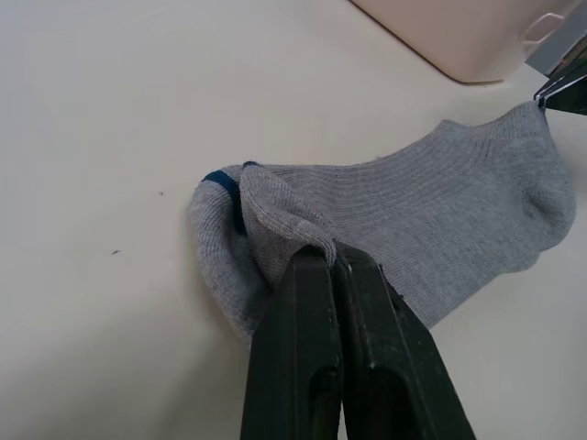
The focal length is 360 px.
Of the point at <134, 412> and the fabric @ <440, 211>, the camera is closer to the point at <134, 412>.
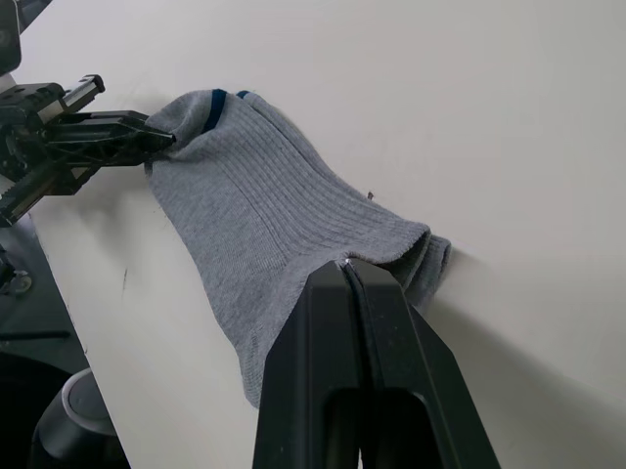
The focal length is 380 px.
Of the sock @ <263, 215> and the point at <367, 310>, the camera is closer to the point at <367, 310>.
